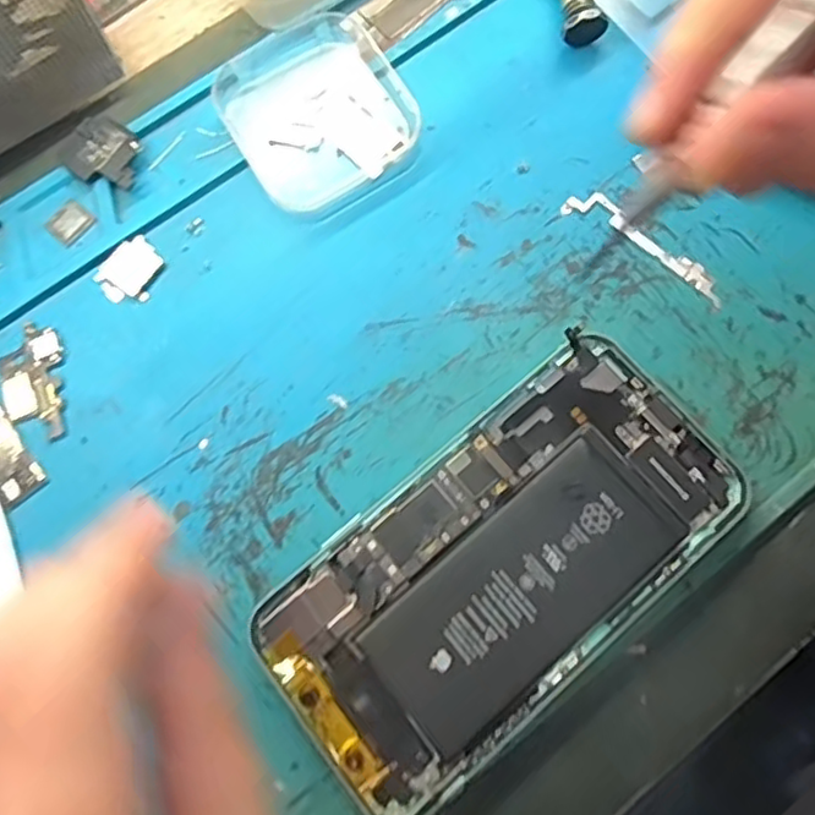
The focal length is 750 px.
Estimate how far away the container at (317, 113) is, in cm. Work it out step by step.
Endpoints: (269, 36), (367, 192)
Actual size ≈ 6.9 cm
Size in the image = √((367 - 269)² + (192 - 36)²) = 184 px
Distance = focal length × actual size / size in the image = 750 × 6.9 / 184 = 28.1 cm
